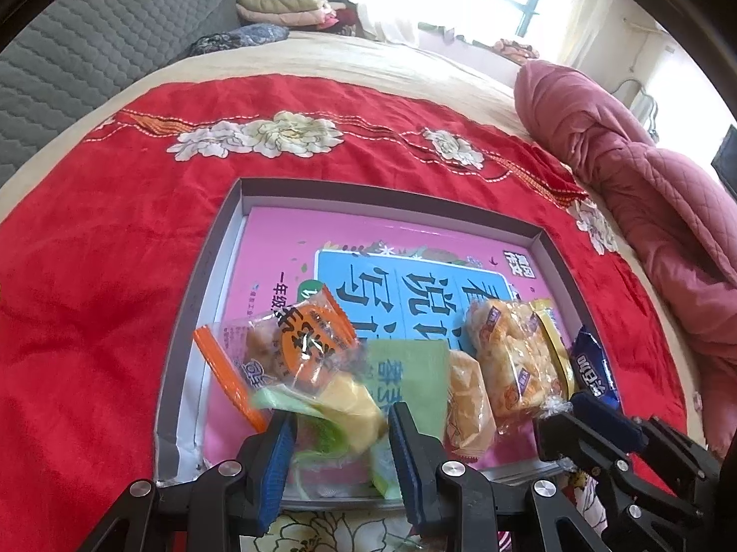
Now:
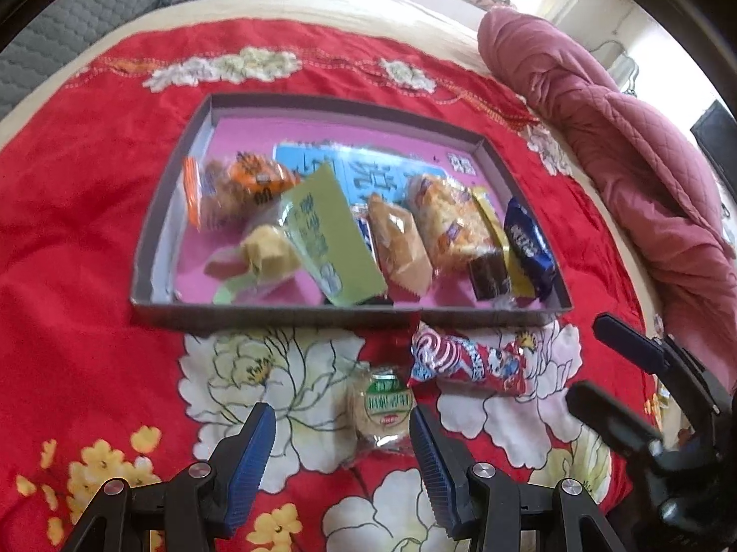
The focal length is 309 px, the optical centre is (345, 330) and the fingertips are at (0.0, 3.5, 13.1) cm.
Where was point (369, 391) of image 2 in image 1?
out of view
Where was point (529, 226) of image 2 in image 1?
[598, 360]
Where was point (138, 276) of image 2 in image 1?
[161, 447]
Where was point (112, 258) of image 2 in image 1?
[130, 393]
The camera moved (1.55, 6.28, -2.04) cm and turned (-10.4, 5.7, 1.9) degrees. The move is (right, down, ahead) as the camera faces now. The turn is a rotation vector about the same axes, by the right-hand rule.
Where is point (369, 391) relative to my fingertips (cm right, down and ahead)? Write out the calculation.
In image 1: out of view, so can't triangulate
Depth by eye ≈ 14.9 cm
Right of the camera = (x - centre x) * depth / focal length = (369 - 345) * 14.9 / 309 = 1.2 cm
Down from the camera = (y - centre y) * depth / focal length = (391 - 330) * 14.9 / 309 = 2.9 cm
From the fingertips = (right, down, depth) - fingertips = (1.2, 2.9, 14.9) - (0.0, 3.5, 13.1) = (1.2, -0.6, 1.8) cm
Between the fingers? no
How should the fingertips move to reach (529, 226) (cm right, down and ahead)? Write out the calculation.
In image 1: (598, 360)
Lens distortion: too large to triangulate
Depth by eye ≈ 19.2 cm
Right of the camera ≈ 13.8 cm
Down from the camera ≈ -7.8 cm
From the fingertips = (right, down, depth) - fingertips = (13.8, -7.8, 19.2) - (0.0, 3.5, 13.1) = (13.8, -11.3, 6.1) cm
Between the fingers? no
